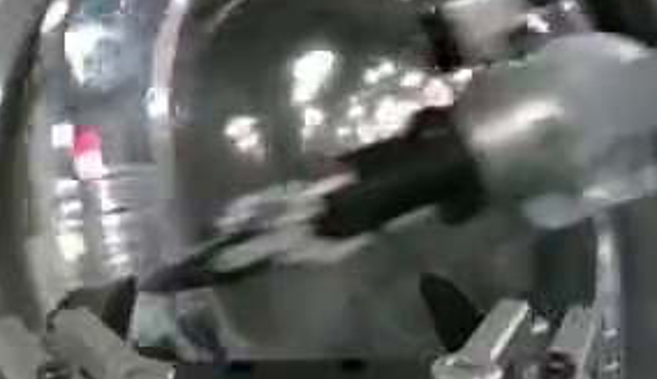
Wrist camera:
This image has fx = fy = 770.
The distance between the lens and the surface at x=611, y=98 is 43.6 centimeters.
The surface at x=389, y=158 lies at roughly 40.8 centimeters from the camera.
The surface at x=563, y=179 and the surface at x=611, y=98 are 5.4 centimeters apart.
Comparing how far the surface at x=563, y=179 and the surface at x=5, y=204 are from the camera, the nearer is the surface at x=563, y=179.
The depth of the surface at x=378, y=197 is 39.9 centimeters.
The distance between the lens and the surface at x=405, y=186 is 40.2 centimeters.
The surface at x=528, y=211 appears at a camera distance of 43.9 centimeters.
